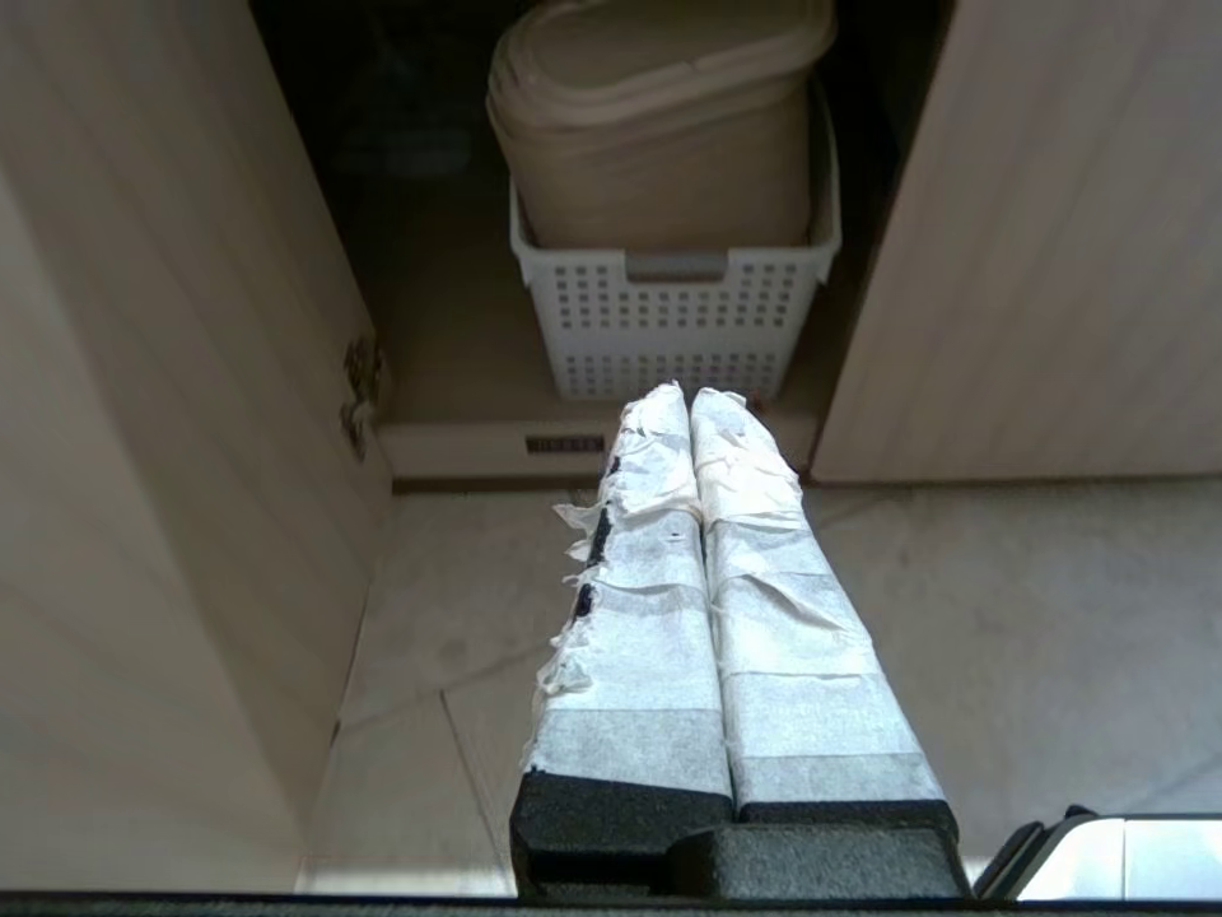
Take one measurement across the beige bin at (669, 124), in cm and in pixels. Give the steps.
True span ≈ 23.1 cm
Endpoints: (494, 124), (806, 124)
Apparent span = 806 - 494 = 312 px
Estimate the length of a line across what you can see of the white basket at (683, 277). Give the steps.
True span ≈ 25.4 cm
Endpoints: (539, 321), (840, 231)
Apparent span = sqrt((840 - 539)^2 + (321 - 231)^2) = 314 px
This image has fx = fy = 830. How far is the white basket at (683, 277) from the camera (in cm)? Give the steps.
Depth = focal length * true span / apparent span = 830 * 25.4 / 314 = 67.1 cm
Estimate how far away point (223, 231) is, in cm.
47.8
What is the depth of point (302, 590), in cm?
59.9
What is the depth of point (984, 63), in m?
0.426
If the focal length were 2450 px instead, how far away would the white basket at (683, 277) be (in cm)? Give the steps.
Depth = focal length * true span / apparent span = 2450 * 25.4 / 314 = 198.2 cm
